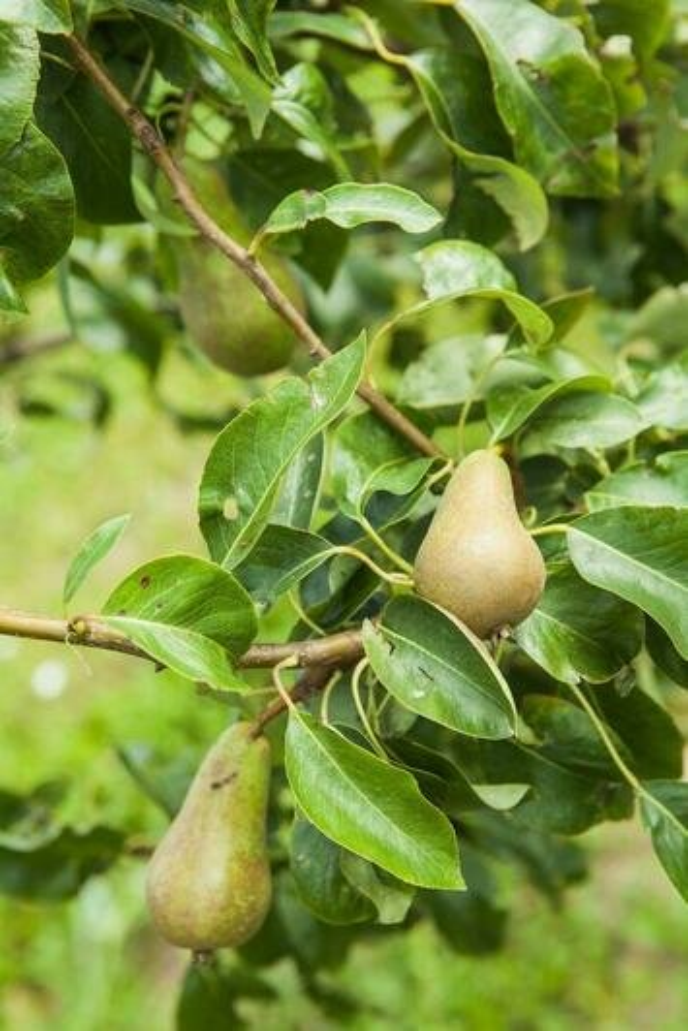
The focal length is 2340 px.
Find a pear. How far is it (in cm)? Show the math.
Location: (216, 849)
Edges: (194, 950), (247, 723)
Size in pixels = √((247 − 194)² + (950 − 723)²) = 233 px
True size ≈ 10.6 cm
Depth = focal length × true size ÷ size in pixels = 2340 × 10.6 ÷ 233 = 106.5 cm
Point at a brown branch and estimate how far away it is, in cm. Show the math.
Location: (229, 243)
Edges: (66, 37), (423, 452)
Size in pixels = √((423 − 66)² + (452 − 37)²) = 547 px
True size ≈ 24.8 cm
Depth = focal length × true size ÷ size in pixels = 2340 × 24.8 ÷ 547 = 106.1 cm
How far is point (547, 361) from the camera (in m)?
1.136
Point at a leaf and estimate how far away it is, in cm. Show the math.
Location: (268, 452)
Edges: (206, 541), (361, 336)
Size in pixels = √((361 − 206)² + (541 − 336)²) = 257 px
True size ≈ 10.8 cm
Depth = focal length × true size ÷ size in pixels = 2340 × 10.8 ÷ 257 = 98.3 cm
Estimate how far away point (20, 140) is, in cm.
96.6
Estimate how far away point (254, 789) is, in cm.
108.6
